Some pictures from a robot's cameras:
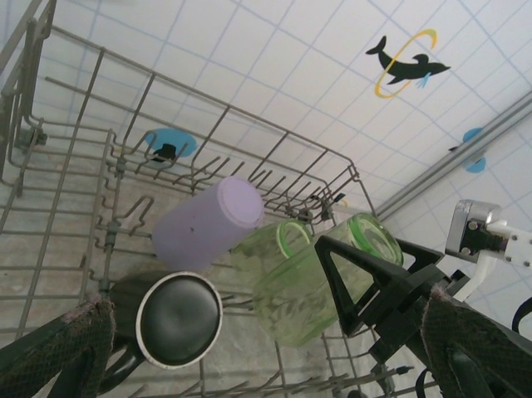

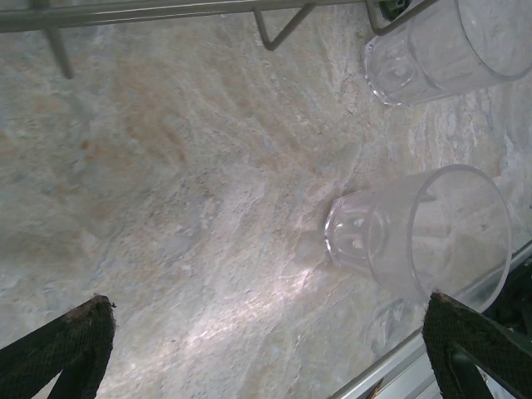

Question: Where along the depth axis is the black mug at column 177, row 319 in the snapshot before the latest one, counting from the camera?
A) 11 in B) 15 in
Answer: A

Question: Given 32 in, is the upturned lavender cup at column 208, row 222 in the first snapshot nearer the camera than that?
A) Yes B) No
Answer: A

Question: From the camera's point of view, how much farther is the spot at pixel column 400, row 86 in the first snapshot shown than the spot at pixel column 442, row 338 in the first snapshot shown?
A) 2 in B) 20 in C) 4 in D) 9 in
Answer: B

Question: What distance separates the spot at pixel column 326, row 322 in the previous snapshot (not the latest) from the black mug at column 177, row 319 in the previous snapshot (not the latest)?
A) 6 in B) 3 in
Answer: A

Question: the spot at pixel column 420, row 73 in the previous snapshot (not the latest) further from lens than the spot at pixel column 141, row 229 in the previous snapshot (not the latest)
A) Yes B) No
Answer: A

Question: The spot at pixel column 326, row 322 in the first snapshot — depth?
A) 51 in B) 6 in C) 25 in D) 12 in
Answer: D

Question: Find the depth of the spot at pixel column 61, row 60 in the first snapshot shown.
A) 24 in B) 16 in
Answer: B

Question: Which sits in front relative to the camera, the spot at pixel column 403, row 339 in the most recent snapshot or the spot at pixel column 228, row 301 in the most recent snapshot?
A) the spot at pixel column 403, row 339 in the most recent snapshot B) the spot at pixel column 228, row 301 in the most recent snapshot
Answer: B

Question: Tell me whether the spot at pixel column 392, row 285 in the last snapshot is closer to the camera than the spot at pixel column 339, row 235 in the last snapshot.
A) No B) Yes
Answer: B

